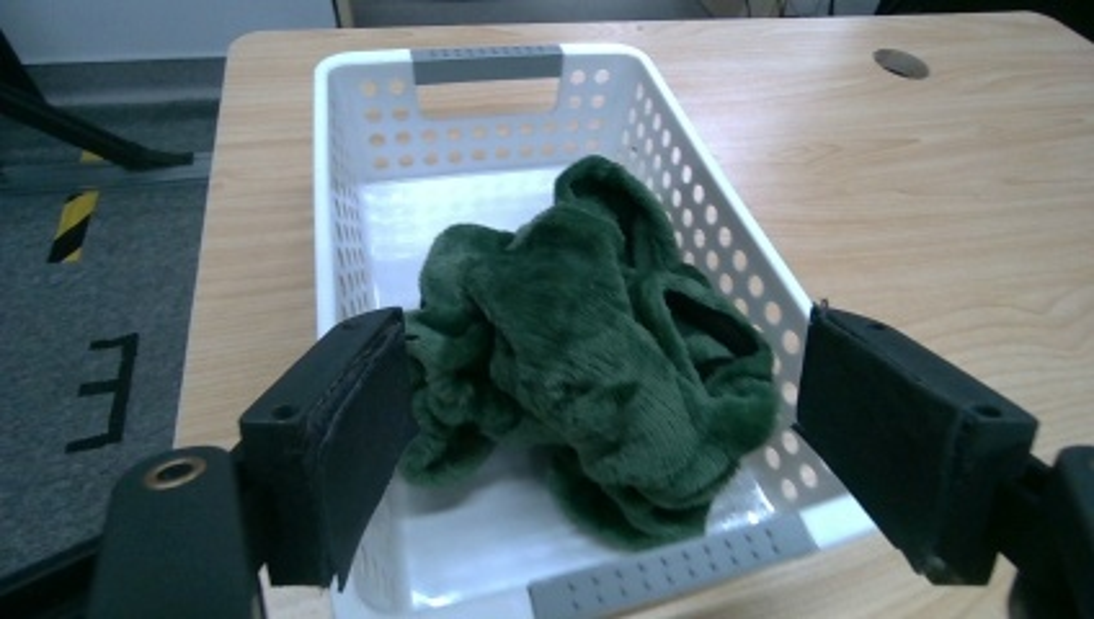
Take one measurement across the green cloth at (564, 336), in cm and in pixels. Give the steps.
Real span ≈ 13.5 cm
Opposite edges: (421, 293), (776, 402)
Apparent span = sqrt((776 - 421)^2 + (402 - 293)^2) = 371 px
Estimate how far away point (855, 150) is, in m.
0.401
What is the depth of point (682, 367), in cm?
19.7
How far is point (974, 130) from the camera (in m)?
0.436
